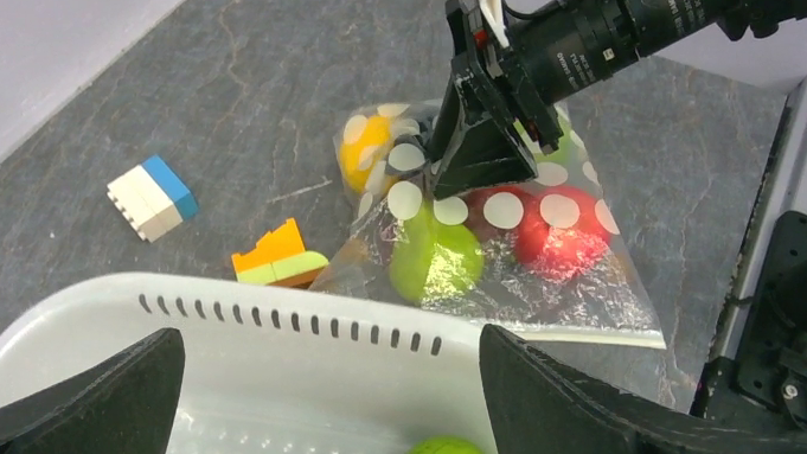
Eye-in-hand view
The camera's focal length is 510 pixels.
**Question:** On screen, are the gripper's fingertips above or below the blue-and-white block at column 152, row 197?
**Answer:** below

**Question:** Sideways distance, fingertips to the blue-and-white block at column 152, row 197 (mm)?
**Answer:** left: 171 millimeters

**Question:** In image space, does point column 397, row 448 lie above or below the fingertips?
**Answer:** below

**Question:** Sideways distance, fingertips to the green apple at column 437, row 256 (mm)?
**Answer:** right: 79 millimeters

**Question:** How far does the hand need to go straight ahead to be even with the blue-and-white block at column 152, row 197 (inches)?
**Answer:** 11.3 inches

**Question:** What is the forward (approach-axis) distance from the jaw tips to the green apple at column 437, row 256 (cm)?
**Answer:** 17.4 centimeters

